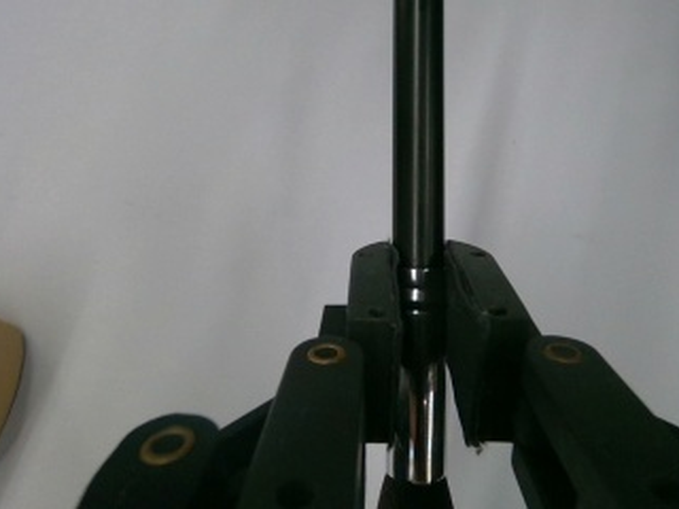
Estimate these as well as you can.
Estimate the distance from the camera to the black rod located at (x=421, y=128).
Answer: About 85 mm from the camera.
Of the spot at (x=663, y=355) and the spot at (x=523, y=172), which is a longer way from the camera?
Answer: I think the spot at (x=523, y=172).
Find the depth of the spot at (x=251, y=85).
Answer: Approximately 239 mm.
what is distance of the spot at (x=537, y=115) to the camera
Answer: Its depth is about 210 mm.
Find the distance between the spot at (x=285, y=278) and the black rod located at (x=421, y=128).
Answer: Somewhere around 136 mm.
Tell me how far it is between the spot at (x=327, y=183) and the spot at (x=523, y=172).
Answer: Just about 90 mm.
